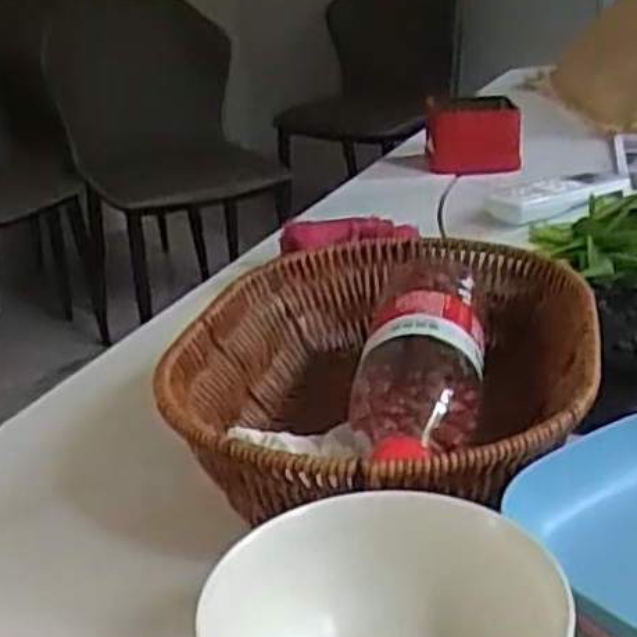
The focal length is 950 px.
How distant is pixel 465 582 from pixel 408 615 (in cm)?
2.5

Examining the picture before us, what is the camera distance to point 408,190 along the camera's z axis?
99.8 cm

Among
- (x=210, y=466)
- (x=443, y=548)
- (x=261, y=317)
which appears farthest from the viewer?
(x=261, y=317)

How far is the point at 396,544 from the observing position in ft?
1.10

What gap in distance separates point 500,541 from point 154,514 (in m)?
0.20

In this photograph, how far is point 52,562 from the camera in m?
0.43

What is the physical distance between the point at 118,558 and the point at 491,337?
26.3 centimetres

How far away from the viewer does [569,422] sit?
38.0cm

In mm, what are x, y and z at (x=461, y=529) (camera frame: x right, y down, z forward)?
(50, 74, 327)

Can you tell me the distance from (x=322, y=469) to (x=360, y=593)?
4.8cm

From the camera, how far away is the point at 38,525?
1.509 ft

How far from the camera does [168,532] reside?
17.47 inches

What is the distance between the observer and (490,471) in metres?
0.36

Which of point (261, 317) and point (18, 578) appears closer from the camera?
point (18, 578)

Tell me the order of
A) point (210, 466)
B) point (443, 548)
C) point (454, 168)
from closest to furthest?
point (443, 548) < point (210, 466) < point (454, 168)

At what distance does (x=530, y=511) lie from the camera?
36.5 cm

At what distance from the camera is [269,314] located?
21.13 inches

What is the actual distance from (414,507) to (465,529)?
0.02 m

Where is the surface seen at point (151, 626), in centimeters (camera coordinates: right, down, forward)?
(-6.7, 12.4, 38.0)

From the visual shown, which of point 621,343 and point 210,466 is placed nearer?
point 210,466

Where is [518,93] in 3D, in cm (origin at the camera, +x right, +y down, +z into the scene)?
(32.1, -36.0, 152.3)

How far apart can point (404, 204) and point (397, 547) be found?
2.269ft

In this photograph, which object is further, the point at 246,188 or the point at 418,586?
the point at 246,188
